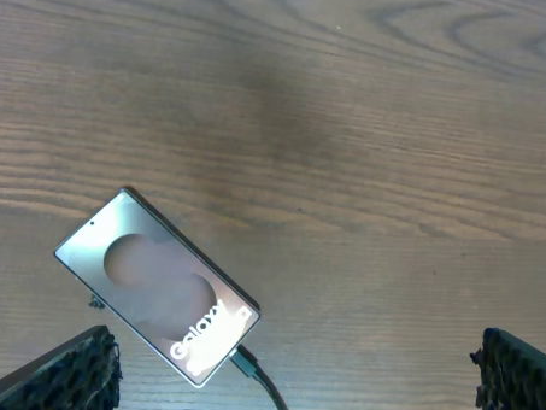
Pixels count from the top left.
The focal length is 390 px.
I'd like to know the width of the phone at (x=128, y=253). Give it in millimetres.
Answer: 81 mm
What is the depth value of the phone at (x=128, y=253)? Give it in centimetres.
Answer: 32.9 cm
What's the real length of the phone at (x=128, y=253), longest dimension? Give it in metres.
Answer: 0.164 m
